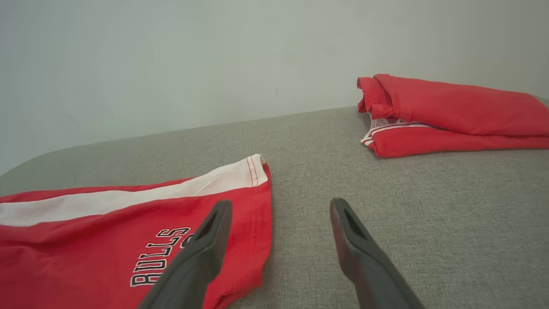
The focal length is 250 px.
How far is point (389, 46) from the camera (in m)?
0.465
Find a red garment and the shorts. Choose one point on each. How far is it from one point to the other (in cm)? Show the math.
Red garment: pixel (459, 113), depth ≈ 25.6 cm
Shorts: pixel (68, 266), depth ≈ 18.4 cm
Gap across the image ≈ 37.5 cm
Depth gap = 25.6 - 18.4 = 7.2 cm
Straight-line distance = √(gap across the image² + depth gap²) = √(37.5² + 7.2²) = 38.2 cm
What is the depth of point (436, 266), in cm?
16.1
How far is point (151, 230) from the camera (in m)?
0.202
